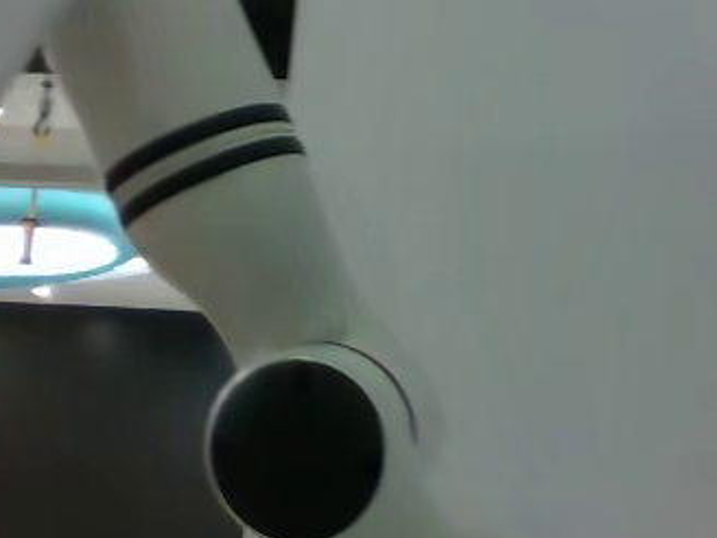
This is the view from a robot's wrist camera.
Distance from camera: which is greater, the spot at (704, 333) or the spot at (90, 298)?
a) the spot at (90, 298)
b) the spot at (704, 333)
a
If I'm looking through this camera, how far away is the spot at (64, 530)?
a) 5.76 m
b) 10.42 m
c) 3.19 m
a
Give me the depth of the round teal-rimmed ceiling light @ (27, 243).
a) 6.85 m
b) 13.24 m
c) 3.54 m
c
